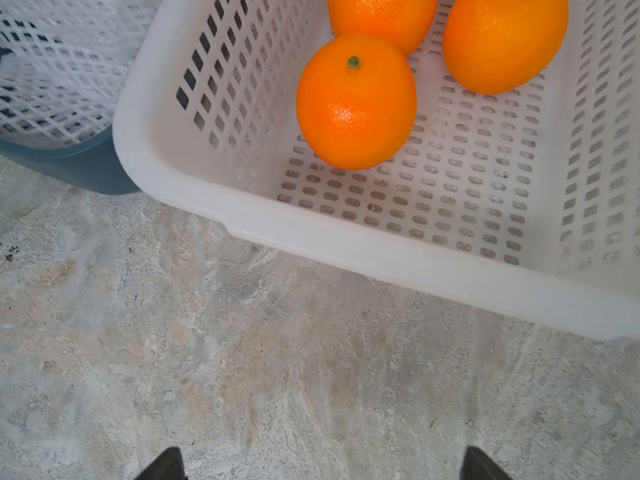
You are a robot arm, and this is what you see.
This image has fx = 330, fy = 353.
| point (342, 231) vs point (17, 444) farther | point (17, 444) |
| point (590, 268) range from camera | 18.5 centimetres |
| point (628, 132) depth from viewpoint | 19.5 centimetres |
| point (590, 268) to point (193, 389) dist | 24.6 centimetres |
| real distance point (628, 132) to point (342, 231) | 18.8 centimetres |
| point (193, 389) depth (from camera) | 20.4 centimetres |
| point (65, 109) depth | 23.0 centimetres |
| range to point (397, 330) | 21.3 centimetres |
